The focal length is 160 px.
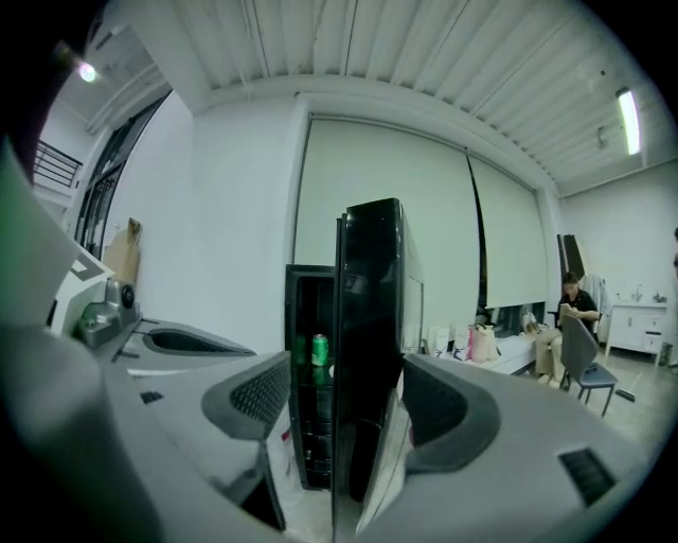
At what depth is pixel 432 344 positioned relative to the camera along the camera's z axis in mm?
1237

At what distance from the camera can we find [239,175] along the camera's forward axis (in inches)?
38.81

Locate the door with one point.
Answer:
[366, 351]

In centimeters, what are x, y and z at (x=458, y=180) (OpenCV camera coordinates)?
(128.6, -102.1, 139.5)

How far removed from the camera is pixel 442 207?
135.1 centimetres

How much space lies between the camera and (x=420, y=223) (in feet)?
4.313

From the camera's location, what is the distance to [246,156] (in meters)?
1.000

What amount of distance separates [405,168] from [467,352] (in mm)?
1860

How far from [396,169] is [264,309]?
162.7cm

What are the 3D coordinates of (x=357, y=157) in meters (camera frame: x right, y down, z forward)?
(0.143, -1.061, 1.279)

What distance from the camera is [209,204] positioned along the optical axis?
93.2cm

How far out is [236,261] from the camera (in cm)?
95.8

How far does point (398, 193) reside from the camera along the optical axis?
130.2 cm

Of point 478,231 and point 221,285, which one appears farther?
point 478,231

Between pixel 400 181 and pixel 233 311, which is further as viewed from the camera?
pixel 400 181

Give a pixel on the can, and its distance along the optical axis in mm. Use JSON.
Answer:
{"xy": [319, 349], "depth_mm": 611}

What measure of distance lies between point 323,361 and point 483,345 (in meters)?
1.477

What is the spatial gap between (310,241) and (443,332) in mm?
1374
